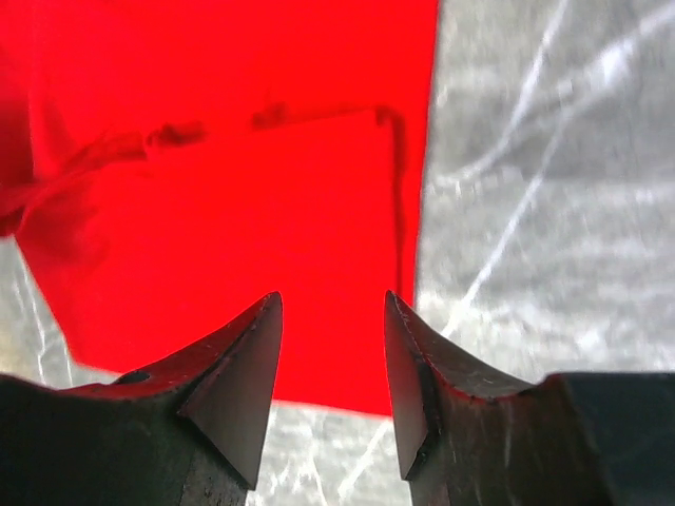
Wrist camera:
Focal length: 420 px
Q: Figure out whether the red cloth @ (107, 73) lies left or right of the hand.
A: left
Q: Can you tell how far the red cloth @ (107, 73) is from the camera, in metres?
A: 0.207 meters
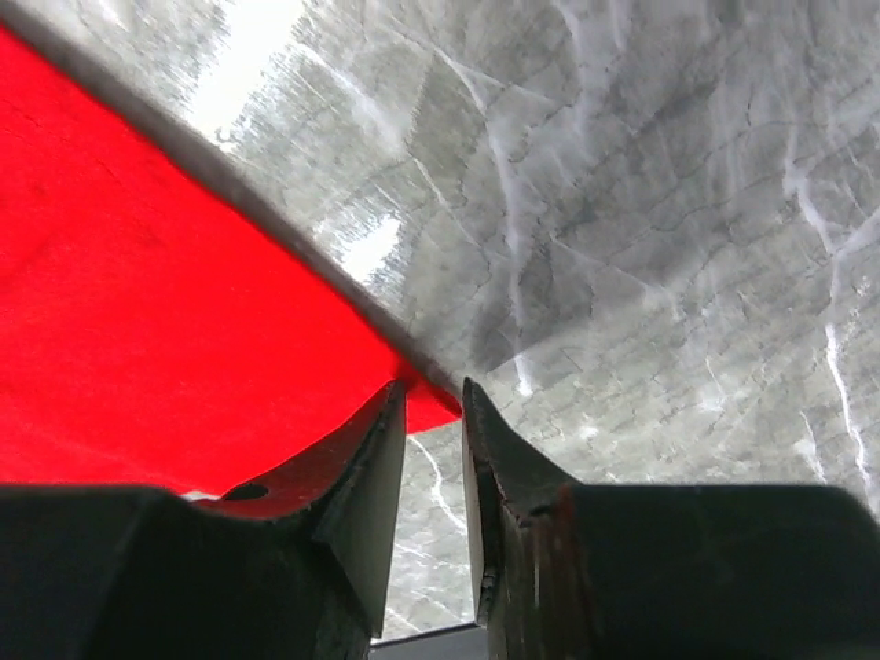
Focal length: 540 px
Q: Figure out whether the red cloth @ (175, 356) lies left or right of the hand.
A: left
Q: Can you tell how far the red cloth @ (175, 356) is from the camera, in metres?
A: 0.160 meters
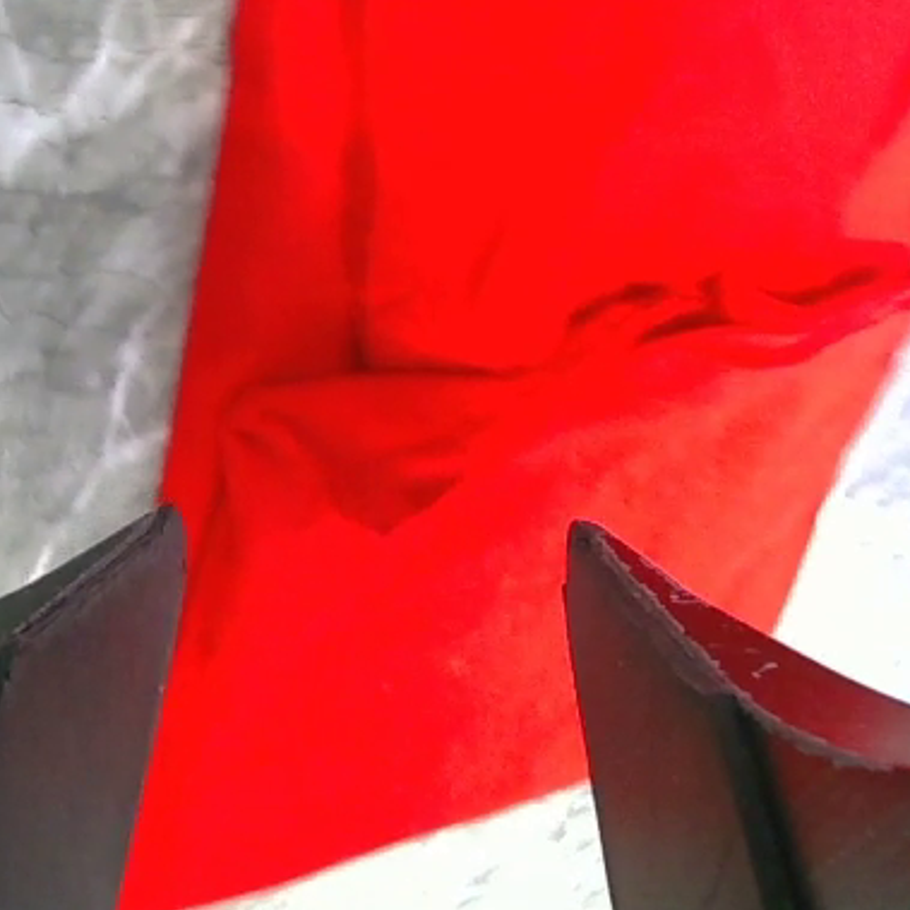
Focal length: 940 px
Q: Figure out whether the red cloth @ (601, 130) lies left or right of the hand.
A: right
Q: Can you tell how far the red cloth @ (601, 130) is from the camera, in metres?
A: 0.206 meters
